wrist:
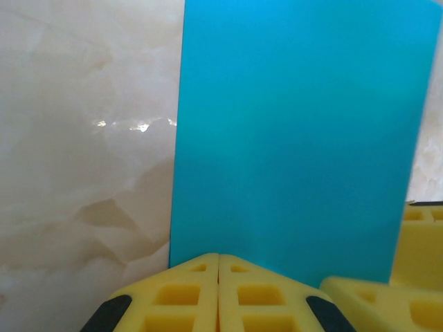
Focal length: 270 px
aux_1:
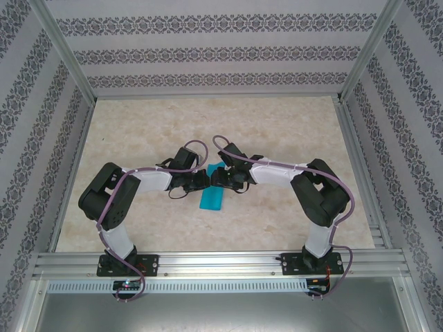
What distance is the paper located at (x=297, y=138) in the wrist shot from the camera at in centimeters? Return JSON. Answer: {"result_cm": 9.5}
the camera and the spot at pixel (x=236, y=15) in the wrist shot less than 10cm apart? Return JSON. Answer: {"result": true}
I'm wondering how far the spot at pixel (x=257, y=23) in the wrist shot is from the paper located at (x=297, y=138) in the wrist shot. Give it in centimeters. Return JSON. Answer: {"result_cm": 3.9}
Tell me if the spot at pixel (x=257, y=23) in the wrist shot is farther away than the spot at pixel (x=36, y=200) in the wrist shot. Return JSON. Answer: {"result": true}
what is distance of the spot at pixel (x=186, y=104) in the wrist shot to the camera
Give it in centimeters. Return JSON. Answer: {"result_cm": 7.8}
